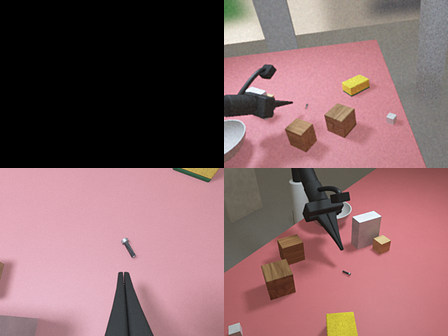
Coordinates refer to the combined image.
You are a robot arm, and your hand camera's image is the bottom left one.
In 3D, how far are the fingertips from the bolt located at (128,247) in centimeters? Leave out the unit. 6.3
